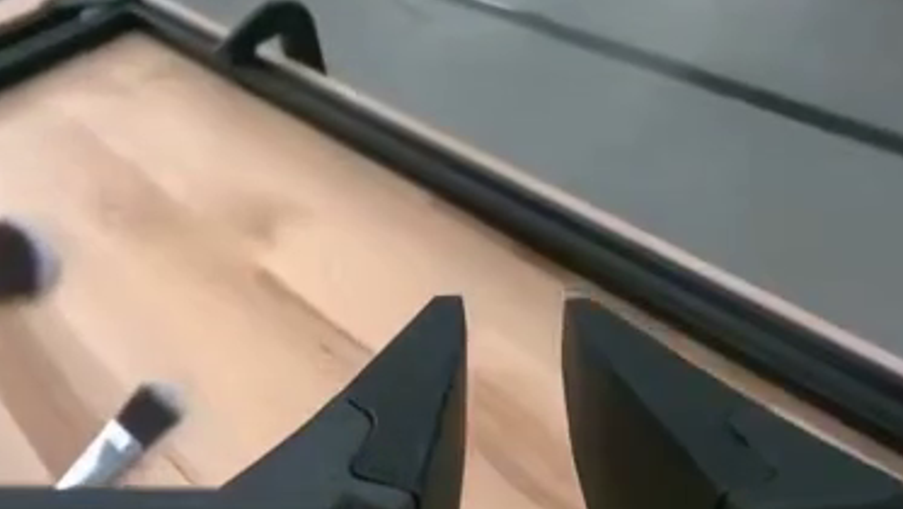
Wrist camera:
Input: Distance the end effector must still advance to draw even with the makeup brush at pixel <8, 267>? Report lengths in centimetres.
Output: Estimated 28.7 cm.
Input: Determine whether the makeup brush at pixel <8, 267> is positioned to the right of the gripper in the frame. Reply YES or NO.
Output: NO
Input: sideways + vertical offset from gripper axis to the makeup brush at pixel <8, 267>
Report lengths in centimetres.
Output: It's 24.5 cm left and 13.5 cm down.
